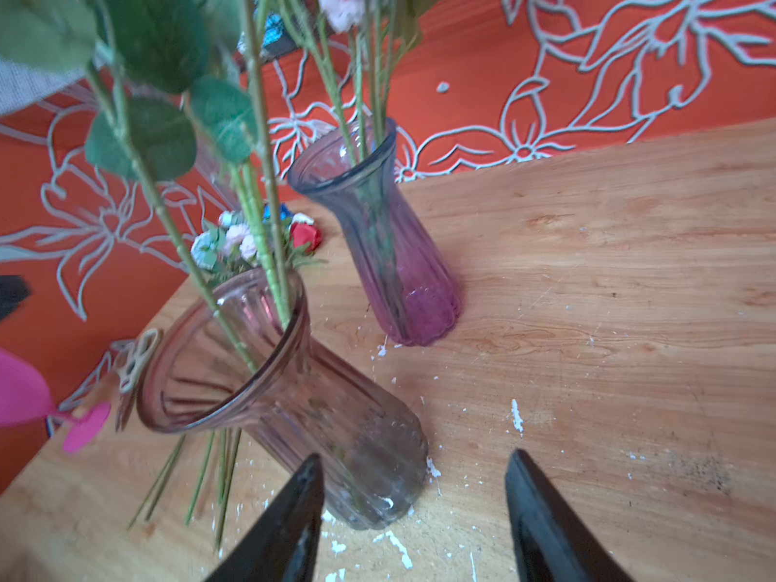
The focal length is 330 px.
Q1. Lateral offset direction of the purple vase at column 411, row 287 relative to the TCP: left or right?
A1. left

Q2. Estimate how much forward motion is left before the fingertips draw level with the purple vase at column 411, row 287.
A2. 9.6 inches

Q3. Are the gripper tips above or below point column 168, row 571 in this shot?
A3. above

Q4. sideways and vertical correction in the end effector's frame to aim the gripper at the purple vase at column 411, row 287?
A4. left: 0.4 inches, down: 2.7 inches

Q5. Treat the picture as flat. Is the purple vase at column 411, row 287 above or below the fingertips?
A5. above

